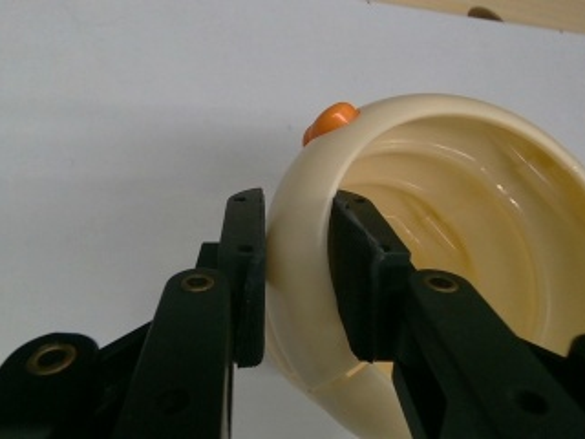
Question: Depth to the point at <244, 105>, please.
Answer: 23.1 centimeters

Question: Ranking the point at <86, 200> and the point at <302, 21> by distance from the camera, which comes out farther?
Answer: The point at <302, 21>

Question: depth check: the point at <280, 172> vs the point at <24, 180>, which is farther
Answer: The point at <280, 172>

